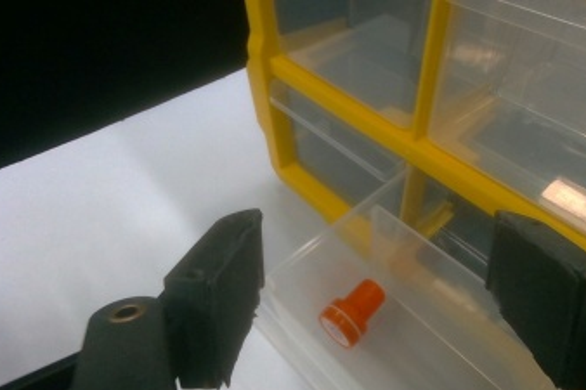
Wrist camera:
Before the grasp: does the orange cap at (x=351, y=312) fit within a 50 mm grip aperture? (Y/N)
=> Y
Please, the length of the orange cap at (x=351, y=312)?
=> 38 mm
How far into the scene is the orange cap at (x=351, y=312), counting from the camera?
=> 206 mm
